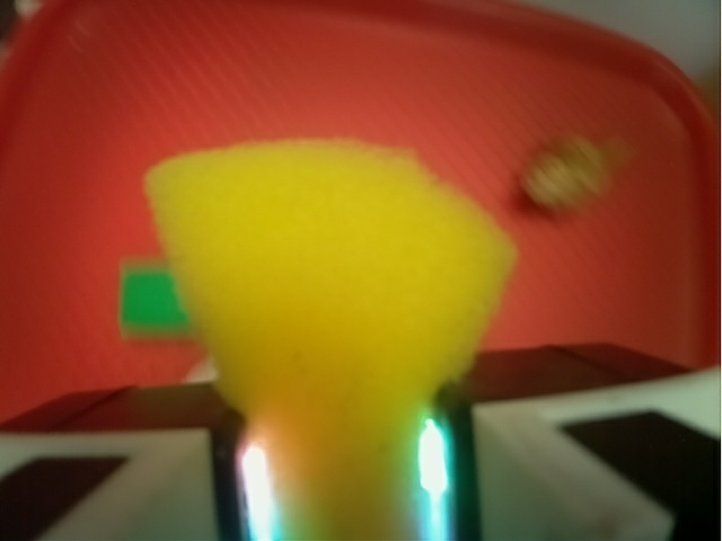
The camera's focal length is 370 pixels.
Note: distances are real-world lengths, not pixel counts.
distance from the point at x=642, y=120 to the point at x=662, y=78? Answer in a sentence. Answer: The distance from the point at x=642, y=120 to the point at x=662, y=78 is 2.9 cm.
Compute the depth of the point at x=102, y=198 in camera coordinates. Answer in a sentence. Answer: Looking through the camera, the point at x=102, y=198 is about 16.7 cm away.
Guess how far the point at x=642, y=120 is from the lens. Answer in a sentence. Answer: The camera's distance to the point at x=642, y=120 comes out to 19.7 cm.
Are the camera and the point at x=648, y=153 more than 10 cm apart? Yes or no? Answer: yes
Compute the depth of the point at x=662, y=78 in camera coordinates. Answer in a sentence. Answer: The point at x=662, y=78 has a depth from the camera of 19.2 cm.
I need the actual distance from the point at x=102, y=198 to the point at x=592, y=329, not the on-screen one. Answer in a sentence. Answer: As the crow flies, the point at x=102, y=198 to the point at x=592, y=329 is 24.4 cm.
